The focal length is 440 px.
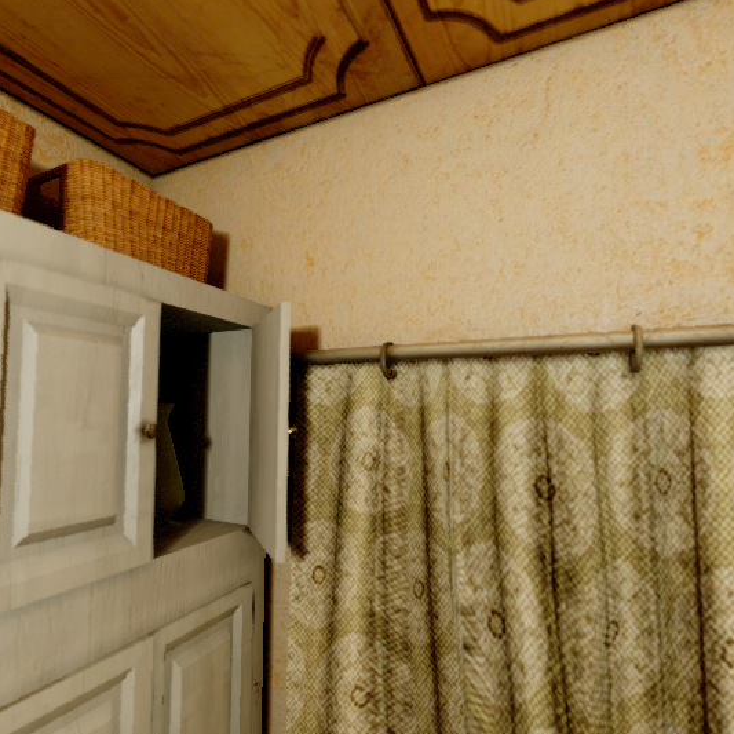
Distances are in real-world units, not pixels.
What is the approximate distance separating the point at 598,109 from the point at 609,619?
866mm

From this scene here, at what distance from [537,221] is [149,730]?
3.65 feet

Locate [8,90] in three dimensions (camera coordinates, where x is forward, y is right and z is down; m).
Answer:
(0.98, -0.79, -0.61)

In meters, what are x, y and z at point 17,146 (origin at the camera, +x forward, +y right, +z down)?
(0.67, -0.53, -0.33)

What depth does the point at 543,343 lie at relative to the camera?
70 cm

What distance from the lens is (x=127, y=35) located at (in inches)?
33.3

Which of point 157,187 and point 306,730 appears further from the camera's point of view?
point 157,187

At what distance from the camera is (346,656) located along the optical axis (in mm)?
810

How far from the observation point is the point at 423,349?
30.8 inches

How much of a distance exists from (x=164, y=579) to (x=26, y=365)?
42cm

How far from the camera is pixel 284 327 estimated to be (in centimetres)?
76

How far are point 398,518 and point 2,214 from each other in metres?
0.76

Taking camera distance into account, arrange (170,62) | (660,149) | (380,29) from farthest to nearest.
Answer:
(170,62) → (380,29) → (660,149)

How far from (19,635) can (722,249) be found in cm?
116

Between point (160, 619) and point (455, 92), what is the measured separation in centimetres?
116

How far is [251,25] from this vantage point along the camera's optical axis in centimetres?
83

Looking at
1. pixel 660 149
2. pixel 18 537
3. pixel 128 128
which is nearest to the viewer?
pixel 18 537

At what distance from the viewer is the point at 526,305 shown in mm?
852

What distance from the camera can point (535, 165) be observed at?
875 mm

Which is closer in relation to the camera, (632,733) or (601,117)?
(632,733)

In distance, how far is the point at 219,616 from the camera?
842mm

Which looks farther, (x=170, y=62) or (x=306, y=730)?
(x=170, y=62)

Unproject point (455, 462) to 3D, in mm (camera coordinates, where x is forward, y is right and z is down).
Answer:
(740, 147, 163)
